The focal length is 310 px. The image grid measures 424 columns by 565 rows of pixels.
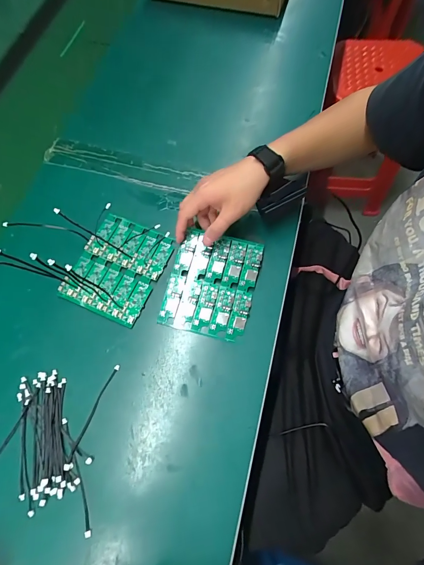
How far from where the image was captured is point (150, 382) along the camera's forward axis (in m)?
0.411

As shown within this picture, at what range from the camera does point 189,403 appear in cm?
40.4

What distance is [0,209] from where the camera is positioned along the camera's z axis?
20.47 inches

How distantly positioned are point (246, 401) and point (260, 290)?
0.161 meters

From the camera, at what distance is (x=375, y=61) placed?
93.3 centimetres

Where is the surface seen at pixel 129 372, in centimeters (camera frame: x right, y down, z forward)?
(-10.9, 11.8, 41.4)

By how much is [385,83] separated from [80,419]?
556 mm

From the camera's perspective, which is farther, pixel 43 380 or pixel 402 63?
pixel 402 63

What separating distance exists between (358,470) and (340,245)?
0.385m

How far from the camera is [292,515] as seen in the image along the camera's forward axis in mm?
451

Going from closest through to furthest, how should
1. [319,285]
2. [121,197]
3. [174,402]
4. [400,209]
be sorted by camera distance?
[400,209] < [174,402] < [121,197] < [319,285]

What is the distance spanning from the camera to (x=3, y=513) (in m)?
0.359

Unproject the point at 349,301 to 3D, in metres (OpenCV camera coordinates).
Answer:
(0.176, 0.024, 0.402)

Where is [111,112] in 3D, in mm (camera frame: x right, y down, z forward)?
(-289, -490, 905)

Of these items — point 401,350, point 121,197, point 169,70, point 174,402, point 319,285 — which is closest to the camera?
point 401,350

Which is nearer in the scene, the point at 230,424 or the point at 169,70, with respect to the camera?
the point at 230,424

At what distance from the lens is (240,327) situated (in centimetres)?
43.1

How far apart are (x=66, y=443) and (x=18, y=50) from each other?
2.484 ft

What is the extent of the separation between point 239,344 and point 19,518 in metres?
0.323

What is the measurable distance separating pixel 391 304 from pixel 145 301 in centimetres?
30.5

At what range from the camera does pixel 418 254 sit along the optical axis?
1.013ft

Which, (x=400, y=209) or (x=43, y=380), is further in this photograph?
(x=43, y=380)

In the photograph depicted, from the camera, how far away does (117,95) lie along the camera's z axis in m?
0.876
